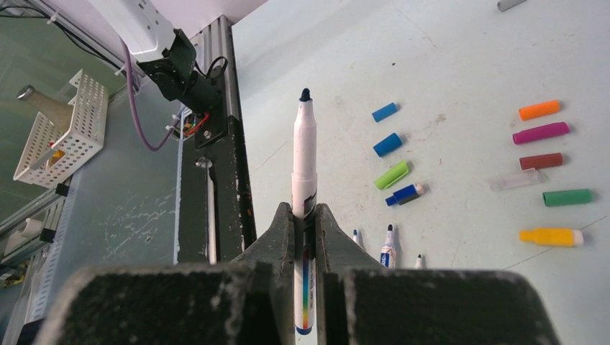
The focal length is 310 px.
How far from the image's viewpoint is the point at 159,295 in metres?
0.033

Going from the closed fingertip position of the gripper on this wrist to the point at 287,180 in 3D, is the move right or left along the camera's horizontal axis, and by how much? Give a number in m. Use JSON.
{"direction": "left", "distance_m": 0.027}

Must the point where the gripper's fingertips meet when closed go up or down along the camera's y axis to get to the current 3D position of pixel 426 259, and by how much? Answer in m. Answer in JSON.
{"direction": "down", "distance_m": 0.064}

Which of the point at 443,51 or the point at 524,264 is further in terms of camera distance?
the point at 443,51

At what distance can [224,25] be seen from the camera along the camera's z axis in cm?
73.7

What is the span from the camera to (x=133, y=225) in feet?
1.800

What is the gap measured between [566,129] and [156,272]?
35.2 centimetres

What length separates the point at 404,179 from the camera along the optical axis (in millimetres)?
342

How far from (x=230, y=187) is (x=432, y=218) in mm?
292

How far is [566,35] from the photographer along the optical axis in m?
0.324

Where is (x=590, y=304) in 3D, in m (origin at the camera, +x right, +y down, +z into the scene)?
(0.208, 0.097, 0.226)

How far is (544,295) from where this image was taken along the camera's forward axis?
240mm

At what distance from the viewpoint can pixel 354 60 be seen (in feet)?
1.527

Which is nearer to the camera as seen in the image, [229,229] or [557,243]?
[557,243]

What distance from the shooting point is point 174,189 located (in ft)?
1.759

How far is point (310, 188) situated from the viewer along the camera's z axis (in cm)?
11.5

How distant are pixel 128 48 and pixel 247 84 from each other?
0.645ft

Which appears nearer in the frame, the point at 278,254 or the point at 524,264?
the point at 278,254

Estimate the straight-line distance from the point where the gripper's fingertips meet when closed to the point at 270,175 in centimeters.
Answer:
29.9

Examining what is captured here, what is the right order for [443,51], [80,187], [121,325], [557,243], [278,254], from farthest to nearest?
[80,187] > [443,51] > [557,243] > [278,254] > [121,325]

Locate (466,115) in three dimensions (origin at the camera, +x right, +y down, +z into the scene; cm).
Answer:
(17.5, -6.3, 33.9)

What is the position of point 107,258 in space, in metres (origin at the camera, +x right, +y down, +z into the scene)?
(-0.354, 0.151, 0.543)

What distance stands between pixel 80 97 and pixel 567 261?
994 millimetres

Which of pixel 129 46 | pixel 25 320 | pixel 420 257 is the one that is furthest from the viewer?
pixel 25 320

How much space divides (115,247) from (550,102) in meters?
0.656

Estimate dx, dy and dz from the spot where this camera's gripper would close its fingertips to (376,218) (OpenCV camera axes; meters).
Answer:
(0.076, 0.032, 0.187)

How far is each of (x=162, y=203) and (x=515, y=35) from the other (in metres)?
0.565
